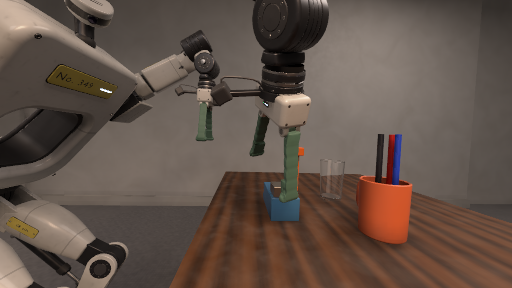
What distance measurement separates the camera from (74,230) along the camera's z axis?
0.64 meters

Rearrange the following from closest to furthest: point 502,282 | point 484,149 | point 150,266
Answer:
point 502,282 < point 150,266 < point 484,149

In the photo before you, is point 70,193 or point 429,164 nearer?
point 70,193

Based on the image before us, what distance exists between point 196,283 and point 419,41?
12.459 feet

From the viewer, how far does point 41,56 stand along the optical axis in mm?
406

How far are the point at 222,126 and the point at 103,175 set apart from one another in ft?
5.49

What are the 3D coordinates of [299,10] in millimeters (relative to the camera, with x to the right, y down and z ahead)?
(45, -139, 193)

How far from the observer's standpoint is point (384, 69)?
2637 mm

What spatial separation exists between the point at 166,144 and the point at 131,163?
0.52m

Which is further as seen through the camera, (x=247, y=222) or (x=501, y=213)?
(x=501, y=213)

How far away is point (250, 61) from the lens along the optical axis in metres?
2.50

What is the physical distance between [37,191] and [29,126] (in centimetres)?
275.5

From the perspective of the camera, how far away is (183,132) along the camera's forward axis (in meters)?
2.47

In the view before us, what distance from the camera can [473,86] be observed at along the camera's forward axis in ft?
9.01

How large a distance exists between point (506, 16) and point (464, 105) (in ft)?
5.27

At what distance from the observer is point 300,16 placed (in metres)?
0.20

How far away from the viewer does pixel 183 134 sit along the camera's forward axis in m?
2.48

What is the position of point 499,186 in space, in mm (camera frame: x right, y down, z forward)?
(3911, 683, 2980)

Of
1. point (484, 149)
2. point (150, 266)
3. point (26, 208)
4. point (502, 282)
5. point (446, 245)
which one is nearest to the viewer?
point (502, 282)

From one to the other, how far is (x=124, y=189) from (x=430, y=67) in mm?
4598

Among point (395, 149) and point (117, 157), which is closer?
point (395, 149)

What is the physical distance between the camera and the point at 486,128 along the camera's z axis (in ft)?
9.58

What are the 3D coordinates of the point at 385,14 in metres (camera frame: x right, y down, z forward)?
(1.818, -1.818, 2.604)
